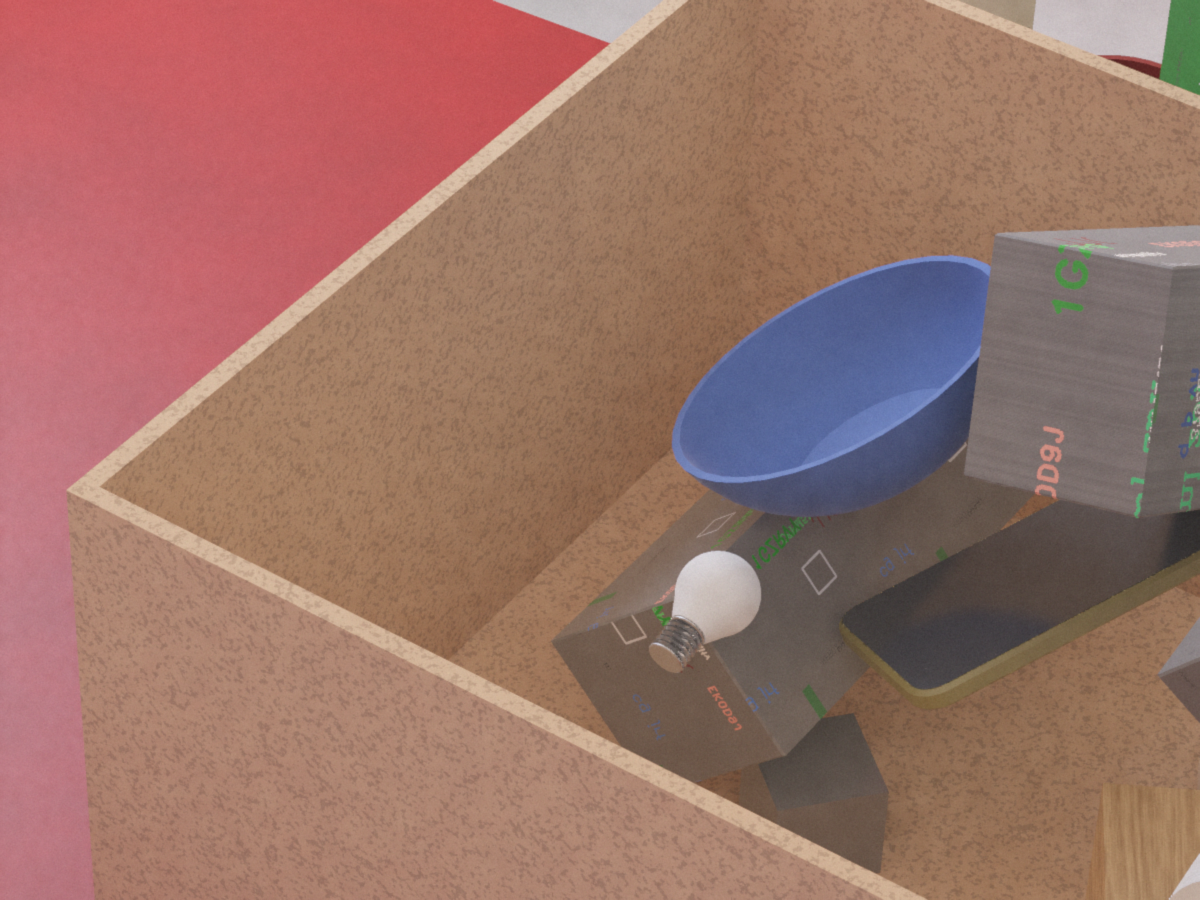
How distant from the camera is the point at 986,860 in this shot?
1.500 meters

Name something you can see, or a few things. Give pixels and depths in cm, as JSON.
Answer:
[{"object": "box", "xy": [1092, 369], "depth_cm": 133.3}, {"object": "bowl", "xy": [842, 392], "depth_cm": 149.2}]

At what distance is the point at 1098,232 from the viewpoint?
54.70 inches

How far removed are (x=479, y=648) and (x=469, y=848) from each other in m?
0.293

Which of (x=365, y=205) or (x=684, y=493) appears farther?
(x=365, y=205)

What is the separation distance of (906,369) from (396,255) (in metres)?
0.194

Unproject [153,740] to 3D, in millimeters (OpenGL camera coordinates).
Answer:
(-144, -94, -1355)

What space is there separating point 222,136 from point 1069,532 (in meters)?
0.518

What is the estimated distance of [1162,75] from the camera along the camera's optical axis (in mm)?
1548

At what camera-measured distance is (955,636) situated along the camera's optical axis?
142.2 cm

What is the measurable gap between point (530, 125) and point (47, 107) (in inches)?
17.05

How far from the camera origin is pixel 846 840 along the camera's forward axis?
58.19 inches

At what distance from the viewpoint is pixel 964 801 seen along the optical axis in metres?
1.522

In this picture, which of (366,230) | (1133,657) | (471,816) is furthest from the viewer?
(366,230)

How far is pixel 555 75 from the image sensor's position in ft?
6.119

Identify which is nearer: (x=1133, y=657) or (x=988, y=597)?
(x=988, y=597)

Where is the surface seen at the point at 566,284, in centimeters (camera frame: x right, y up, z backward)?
(-1.2, 6.0, -153.1)

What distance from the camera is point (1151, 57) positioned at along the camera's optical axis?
3000 mm
